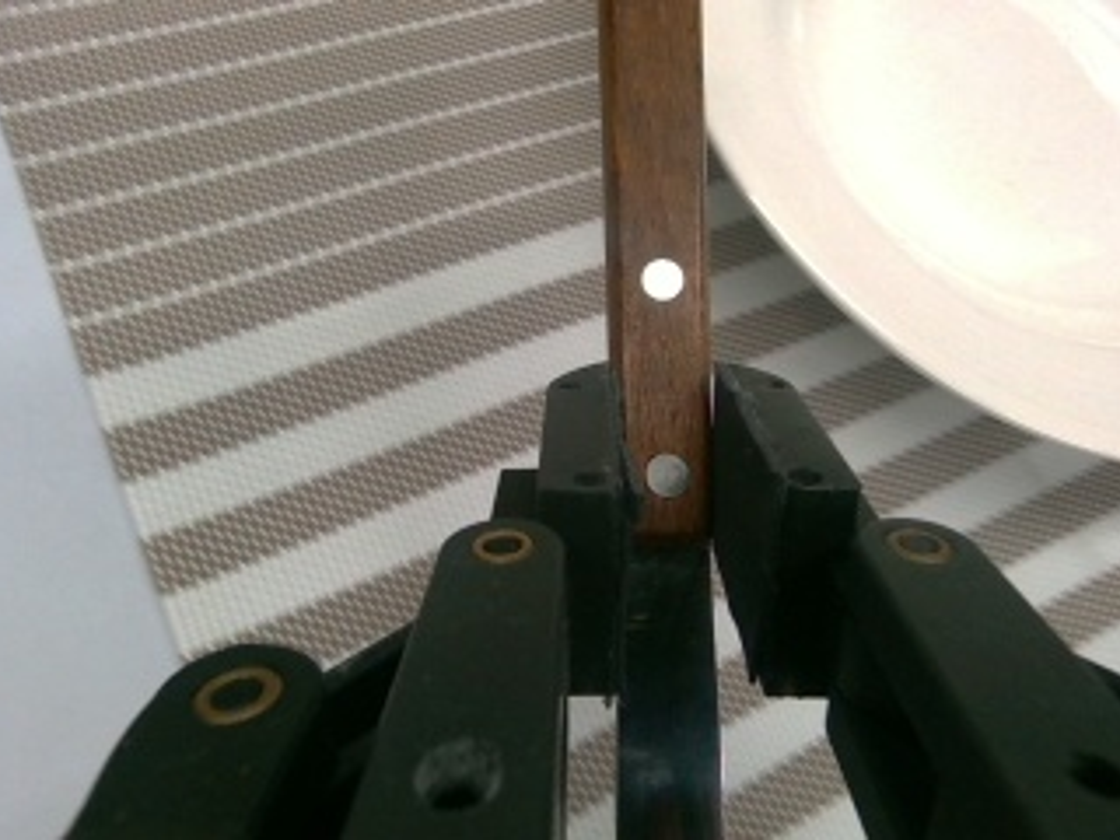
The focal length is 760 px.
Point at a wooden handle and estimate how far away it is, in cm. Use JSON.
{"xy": [635, 183], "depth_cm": 9.6}
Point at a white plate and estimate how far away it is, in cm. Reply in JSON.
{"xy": [1027, 166], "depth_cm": 20.7}
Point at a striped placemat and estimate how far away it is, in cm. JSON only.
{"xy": [306, 166], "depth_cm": 17.1}
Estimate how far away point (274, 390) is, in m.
0.155
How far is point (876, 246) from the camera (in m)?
0.161
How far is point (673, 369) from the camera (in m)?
0.098
